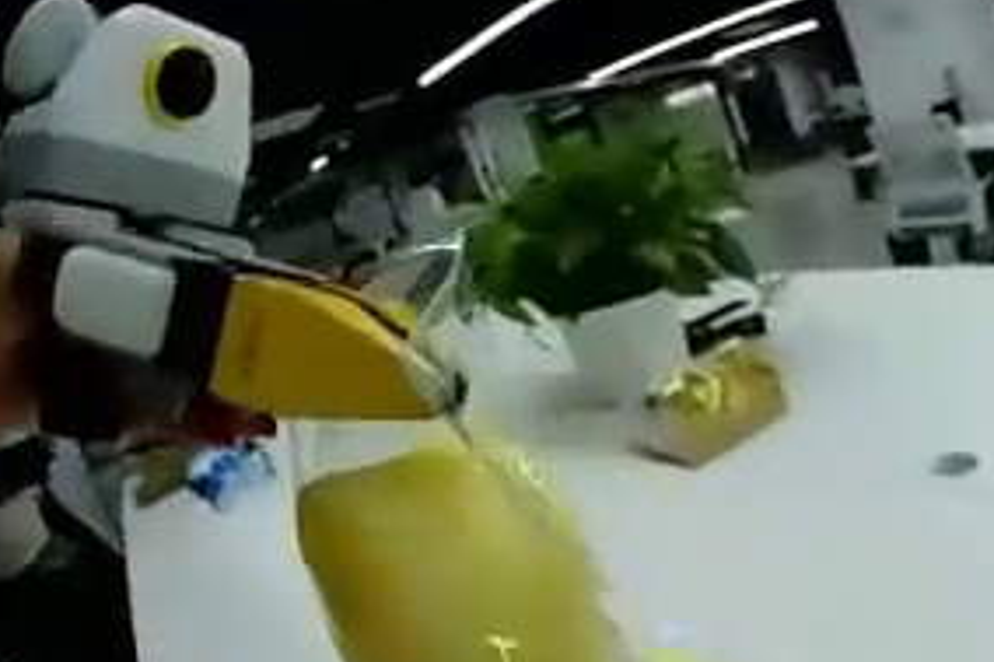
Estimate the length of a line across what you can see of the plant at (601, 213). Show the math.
True span ≈ 18.9 cm
Endpoints: (589, 140), (616, 303)
Span in the image = sqrt((616 - 589)^2 + (303 - 140)^2) = 165 px
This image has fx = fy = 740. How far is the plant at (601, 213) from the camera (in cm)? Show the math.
Distance = focal length * true span / span in the image = 740 * 18.9 / 165 = 84.8 cm
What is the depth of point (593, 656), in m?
0.134
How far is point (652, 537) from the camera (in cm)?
58.2
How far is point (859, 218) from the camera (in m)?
4.485
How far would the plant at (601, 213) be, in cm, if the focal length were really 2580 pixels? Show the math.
Distance = focal length * true span / span in the image = 2580 * 18.9 / 165 = 295.5 cm
